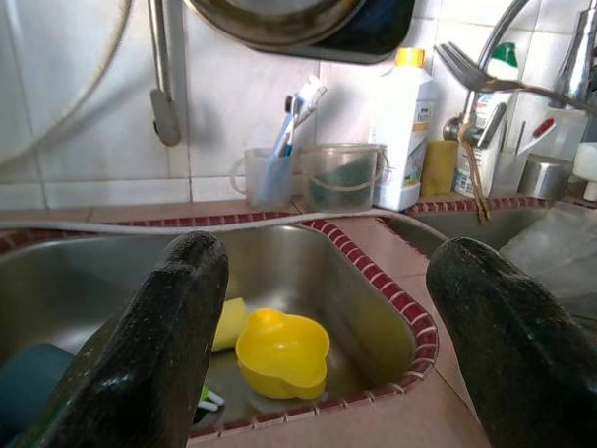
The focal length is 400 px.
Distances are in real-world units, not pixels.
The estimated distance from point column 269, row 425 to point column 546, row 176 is 26.3 inches.
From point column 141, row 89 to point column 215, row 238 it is 18.5 inches.
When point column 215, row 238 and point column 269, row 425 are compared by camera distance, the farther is point column 269, row 425.
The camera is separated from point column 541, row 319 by 2.6 inches.
